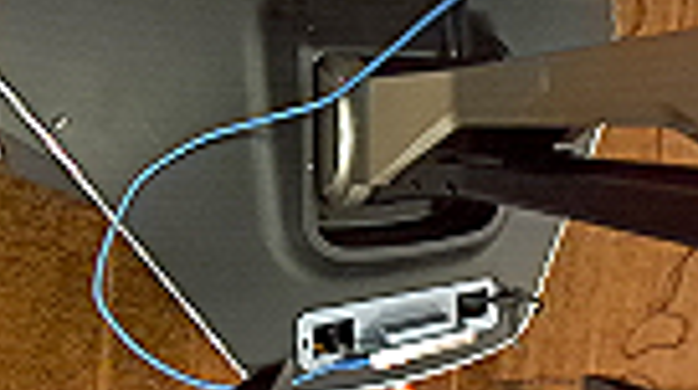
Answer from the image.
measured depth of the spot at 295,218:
398 mm
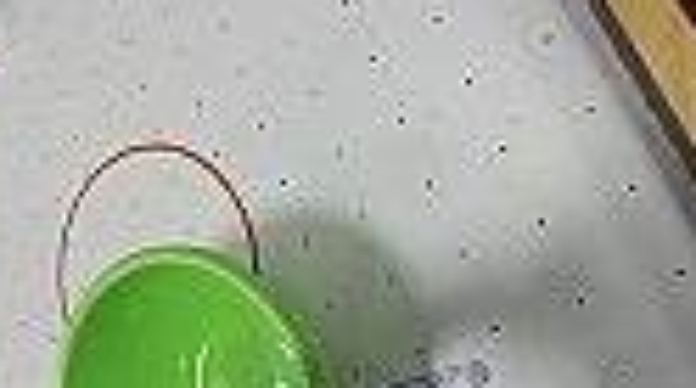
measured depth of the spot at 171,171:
223 mm
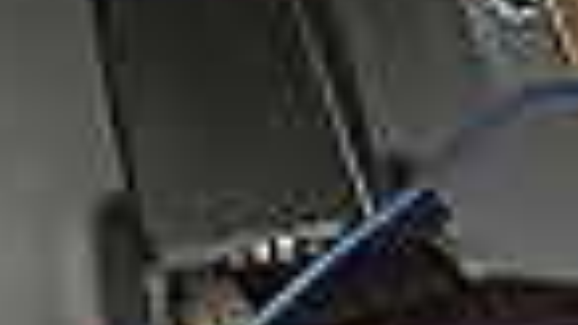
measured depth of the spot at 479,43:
610 mm
